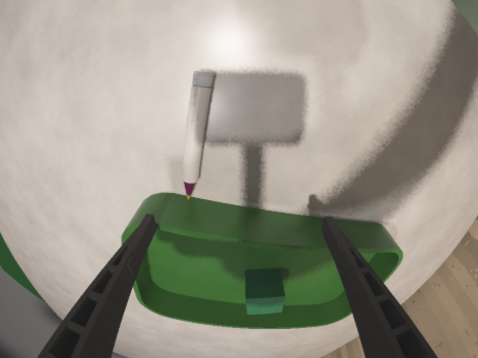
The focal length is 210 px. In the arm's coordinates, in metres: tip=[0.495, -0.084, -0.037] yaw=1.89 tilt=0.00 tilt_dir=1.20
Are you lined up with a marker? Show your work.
Marker: pixel (195, 128)
Where the gripper would land: (239, 190)
Offset right in the picture: about -0.029 m
Offset up in the picture: about 0.053 m
Picture right, in the arm's axes = (cos(yaw), sin(yaw)) = (cos(1.89), sin(1.89)) = (-0.314, 0.949)
Picture up, in the arm's axes = (-sin(yaw), cos(yaw)) = (-0.949, -0.314)
Move = offset right * picture right + offset up * picture up = -0.029 * (-0.314, 0.949) + 0.053 * (-0.949, -0.314) = (-0.041, -0.044) m
Goal = tip + move = (0.495, -0.084) + (-0.041, -0.044) = (0.454, -0.128) m
Length of the move = sqrt((-0.041)^2 + (-0.044)^2) = 0.060 m
Lined up (within 0.02 m)? 0.060 >= 0.02, so no
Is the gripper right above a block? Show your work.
Block: pixel (264, 291)
Where the gripper would land: (239, 190)
Offset right in the picture: about 0.026 m
Offset up in the picture: about -0.098 m
Picture right, in the arm's axes = (cos(yaw), sin(yaw)) = (cos(1.89), sin(1.89)) = (-0.314, 0.949)
Picture up, in the arm's axes = (-sin(yaw), cos(yaw)) = (-0.949, -0.314)
Move = offset right * picture right + offset up * picture up = 0.026 * (-0.314, 0.949) + (-0.098) * (-0.949, -0.314) = (0.085, 0.055) m
Goal = tip + move = (0.495, -0.084) + (0.085, 0.055) = (0.580, -0.029) m
Length of the move = sqrt(0.085^2 + 0.055^2) = 0.101 m
Lined up (within 0.02 m)? 0.101 >= 0.02, so no
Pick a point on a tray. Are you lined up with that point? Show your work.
Tray: pixel (220, 268)
Where the gripper would land: (239, 190)
Offset right in the picture: about -0.019 m
Offset up in the picture: about -0.098 m
Picture right, in the arm's axes = (cos(yaw), sin(yaw)) = (cos(1.89), sin(1.89)) = (-0.314, 0.949)
Picture up, in the arm's axes = (-sin(yaw), cos(yaw)) = (-0.949, -0.314)
Move = offset right * picture right + offset up * picture up = -0.019 * (-0.314, 0.949) + (-0.098) * (-0.949, -0.314) = (0.099, 0.013) m
Goal = tip + move = (0.495, -0.084) + (0.099, 0.013) = (0.594, -0.071) m
Length of the move = sqrt(0.099^2 + 0.013^2) = 0.100 m
Lined up (within 0.02 m)? 0.100 >= 0.02, so no
